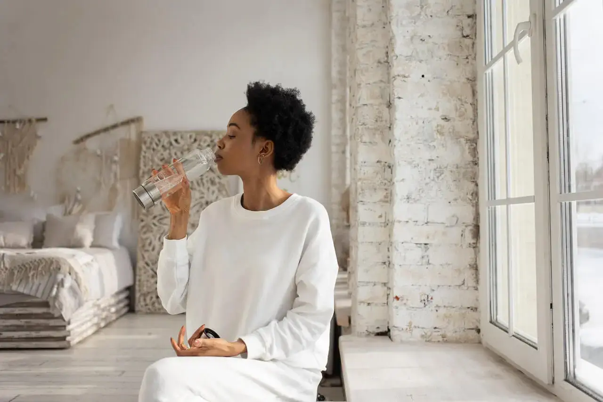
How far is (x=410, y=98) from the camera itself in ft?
7.03

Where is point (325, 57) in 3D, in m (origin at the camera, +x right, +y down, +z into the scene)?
(0.26, -1.54, 5.45)

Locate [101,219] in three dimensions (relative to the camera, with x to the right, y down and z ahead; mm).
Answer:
(-2052, 193, 5219)

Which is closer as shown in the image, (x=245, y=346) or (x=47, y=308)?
(x=245, y=346)

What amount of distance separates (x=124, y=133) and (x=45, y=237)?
132 centimetres

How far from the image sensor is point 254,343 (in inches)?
48.3

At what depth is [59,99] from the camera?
550 centimetres

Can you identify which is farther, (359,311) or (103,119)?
(103,119)

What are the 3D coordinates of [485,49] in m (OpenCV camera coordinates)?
(0.74, -0.61, 2.03)

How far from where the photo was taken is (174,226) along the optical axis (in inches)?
54.0

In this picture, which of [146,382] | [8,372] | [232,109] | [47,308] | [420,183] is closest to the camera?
[146,382]

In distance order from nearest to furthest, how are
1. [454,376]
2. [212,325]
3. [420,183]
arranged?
[212,325] < [454,376] < [420,183]

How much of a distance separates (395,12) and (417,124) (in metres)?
0.48

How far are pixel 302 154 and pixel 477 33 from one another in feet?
3.54

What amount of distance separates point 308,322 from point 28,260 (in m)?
3.11

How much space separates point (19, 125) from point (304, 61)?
313 cm

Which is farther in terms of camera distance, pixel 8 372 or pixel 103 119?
pixel 103 119

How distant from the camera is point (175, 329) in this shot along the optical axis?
14.2 feet

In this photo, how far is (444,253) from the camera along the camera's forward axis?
2.12 meters

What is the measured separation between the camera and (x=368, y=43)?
2330 mm

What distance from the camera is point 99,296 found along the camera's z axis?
4164 mm

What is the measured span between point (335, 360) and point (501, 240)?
1.50 meters

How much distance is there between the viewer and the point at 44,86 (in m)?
5.51
